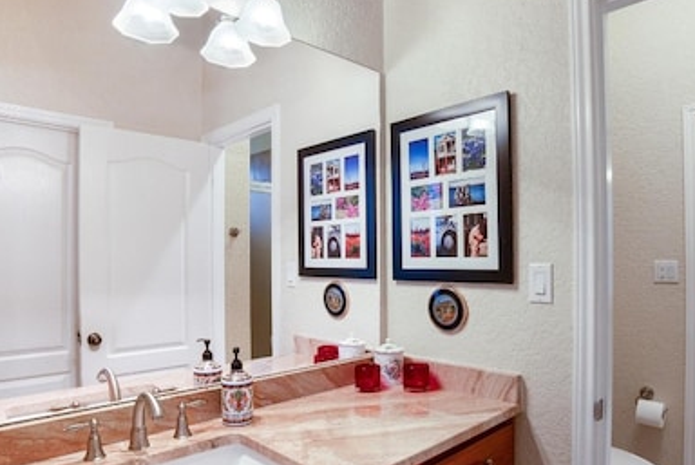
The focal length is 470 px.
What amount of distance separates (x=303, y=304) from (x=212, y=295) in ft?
1.24

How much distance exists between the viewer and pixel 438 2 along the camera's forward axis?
1.76 meters

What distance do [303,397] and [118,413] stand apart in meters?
0.58

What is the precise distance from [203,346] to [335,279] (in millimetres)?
587

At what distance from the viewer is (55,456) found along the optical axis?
1093mm

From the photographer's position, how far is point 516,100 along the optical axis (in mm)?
1512

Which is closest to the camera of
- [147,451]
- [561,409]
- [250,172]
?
[147,451]

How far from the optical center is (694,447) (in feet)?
7.33

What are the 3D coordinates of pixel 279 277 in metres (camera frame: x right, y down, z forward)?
(-0.24, 0.17, 1.71)

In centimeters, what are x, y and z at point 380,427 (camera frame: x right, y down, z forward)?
(9, 54, 126)

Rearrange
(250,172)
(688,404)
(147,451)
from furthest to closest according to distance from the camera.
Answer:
(688,404)
(250,172)
(147,451)

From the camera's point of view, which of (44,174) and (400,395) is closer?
(44,174)

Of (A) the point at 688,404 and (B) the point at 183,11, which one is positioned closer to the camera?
(B) the point at 183,11

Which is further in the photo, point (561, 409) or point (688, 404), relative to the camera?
point (688, 404)

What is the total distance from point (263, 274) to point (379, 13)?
114 cm

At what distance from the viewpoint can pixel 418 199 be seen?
5.74 ft

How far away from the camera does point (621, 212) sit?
8.45 ft

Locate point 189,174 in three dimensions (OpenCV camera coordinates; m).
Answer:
(-0.47, -0.17, 1.43)

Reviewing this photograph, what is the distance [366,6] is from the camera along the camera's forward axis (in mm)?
1889

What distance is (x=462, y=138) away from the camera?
1637mm

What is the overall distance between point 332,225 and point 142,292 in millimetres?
752

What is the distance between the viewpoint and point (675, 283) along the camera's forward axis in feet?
7.75

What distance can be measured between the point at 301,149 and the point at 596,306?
1146mm
